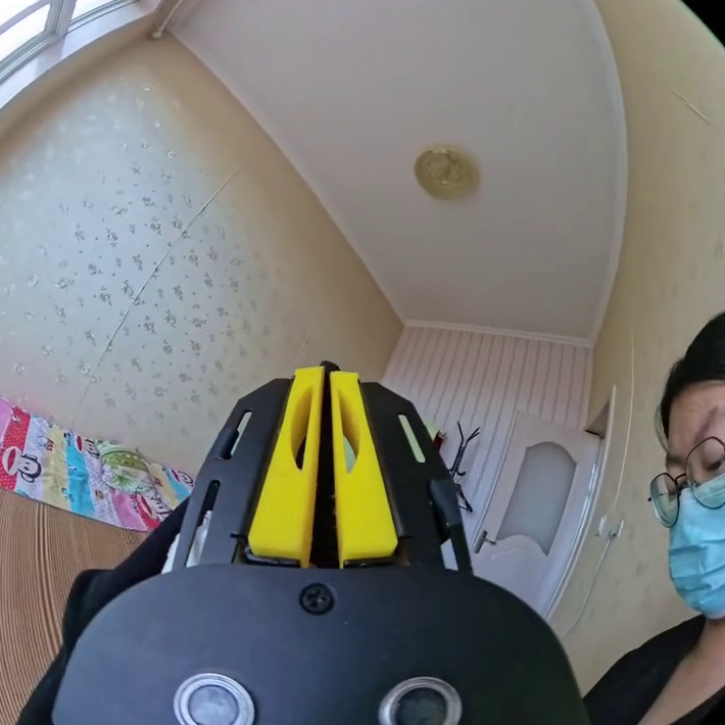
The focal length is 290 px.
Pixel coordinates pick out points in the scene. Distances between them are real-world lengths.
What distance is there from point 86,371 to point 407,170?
7.505 feet

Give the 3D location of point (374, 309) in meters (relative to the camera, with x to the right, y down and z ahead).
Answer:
(0.125, -0.544, 2.971)

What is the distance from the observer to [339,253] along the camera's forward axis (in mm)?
2478

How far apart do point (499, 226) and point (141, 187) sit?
232.7cm

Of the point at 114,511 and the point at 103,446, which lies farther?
the point at 103,446

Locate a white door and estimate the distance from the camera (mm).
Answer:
(542, 508), 1860 mm

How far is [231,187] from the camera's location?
1.573 meters

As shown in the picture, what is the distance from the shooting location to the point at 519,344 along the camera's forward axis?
2724 mm

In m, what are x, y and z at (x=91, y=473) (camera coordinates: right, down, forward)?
(-1.119, 0.457, 0.801)

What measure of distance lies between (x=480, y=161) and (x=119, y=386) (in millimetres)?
2476

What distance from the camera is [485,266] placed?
2240 millimetres

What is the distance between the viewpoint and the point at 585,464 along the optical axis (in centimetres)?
188.7

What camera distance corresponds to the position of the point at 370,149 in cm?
166.1

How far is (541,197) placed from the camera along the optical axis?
1504 millimetres

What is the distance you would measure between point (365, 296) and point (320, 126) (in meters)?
1.606

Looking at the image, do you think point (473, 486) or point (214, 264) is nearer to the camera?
point (214, 264)

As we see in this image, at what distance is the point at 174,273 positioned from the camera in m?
1.387

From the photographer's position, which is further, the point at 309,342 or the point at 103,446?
the point at 309,342
